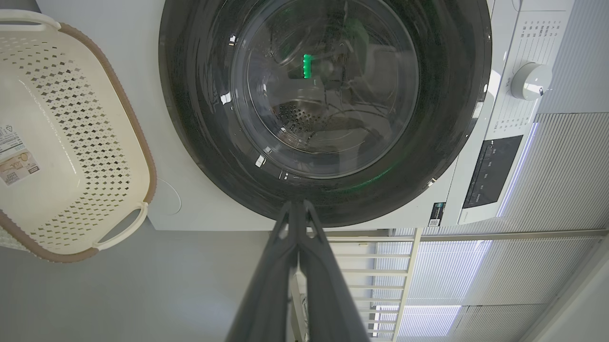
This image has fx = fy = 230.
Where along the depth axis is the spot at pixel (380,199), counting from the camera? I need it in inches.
15.6 inches.
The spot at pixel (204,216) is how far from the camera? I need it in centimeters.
50.5 centimeters.
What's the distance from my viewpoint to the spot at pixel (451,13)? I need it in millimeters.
270 millimeters.
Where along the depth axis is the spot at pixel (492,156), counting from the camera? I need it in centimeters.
38.3 centimeters.
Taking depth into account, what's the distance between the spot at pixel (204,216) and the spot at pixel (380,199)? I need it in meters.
0.367 meters.
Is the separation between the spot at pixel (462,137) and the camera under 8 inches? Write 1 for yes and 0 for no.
0
